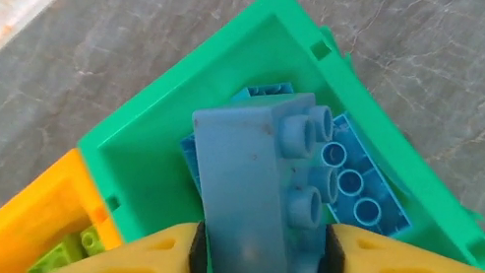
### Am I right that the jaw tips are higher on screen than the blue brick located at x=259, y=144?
no

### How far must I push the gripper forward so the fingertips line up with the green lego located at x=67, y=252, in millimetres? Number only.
96

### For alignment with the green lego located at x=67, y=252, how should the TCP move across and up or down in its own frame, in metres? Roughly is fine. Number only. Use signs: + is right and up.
-0.12, -0.11

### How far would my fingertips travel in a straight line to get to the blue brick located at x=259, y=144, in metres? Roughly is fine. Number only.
0.03

